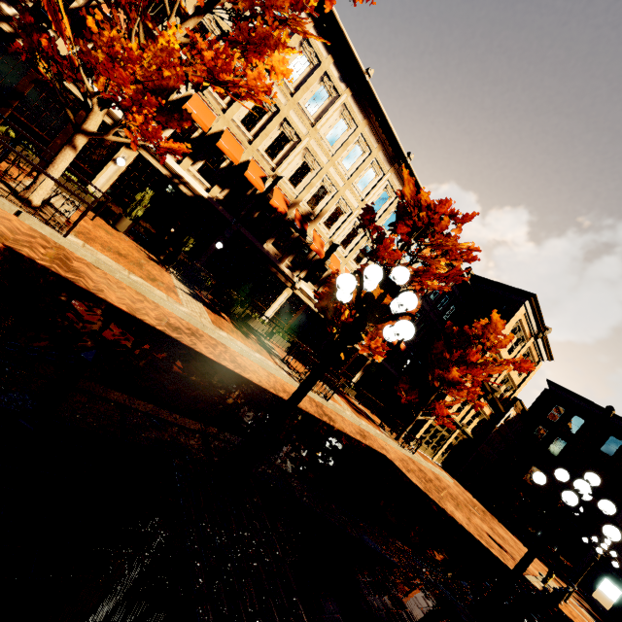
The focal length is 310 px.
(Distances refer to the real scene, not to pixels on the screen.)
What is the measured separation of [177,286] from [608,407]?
1632 inches

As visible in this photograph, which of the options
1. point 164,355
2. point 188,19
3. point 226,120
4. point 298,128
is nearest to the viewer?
point 164,355

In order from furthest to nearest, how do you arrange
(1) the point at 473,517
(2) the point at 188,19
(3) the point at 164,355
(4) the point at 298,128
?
(1) the point at 473,517
(4) the point at 298,128
(2) the point at 188,19
(3) the point at 164,355

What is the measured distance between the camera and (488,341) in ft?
65.1

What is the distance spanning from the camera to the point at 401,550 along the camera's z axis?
6.29 metres

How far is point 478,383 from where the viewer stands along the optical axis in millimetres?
20625

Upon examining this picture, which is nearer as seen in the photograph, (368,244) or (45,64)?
(45,64)

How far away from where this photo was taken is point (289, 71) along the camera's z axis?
9562 mm

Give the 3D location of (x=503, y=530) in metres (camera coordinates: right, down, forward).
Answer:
(14.30, 16.24, 23.05)

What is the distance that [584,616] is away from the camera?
615 inches

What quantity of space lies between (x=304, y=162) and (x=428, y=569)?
16.7 meters

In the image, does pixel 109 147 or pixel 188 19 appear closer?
pixel 188 19

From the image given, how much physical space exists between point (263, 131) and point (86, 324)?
12.9m

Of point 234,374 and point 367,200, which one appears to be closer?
point 234,374

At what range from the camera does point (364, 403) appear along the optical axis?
83.5 feet

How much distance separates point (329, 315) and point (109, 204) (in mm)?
10582

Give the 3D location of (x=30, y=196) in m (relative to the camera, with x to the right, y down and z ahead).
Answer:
(-6.76, -2.75, 7.50)

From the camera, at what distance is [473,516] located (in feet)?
59.3

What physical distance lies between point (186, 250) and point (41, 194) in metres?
6.87

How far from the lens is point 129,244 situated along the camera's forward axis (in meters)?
12.4

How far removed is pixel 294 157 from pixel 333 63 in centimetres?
467

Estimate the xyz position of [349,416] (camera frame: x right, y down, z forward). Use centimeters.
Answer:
(188, 517, 1526)

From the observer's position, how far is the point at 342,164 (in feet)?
56.7
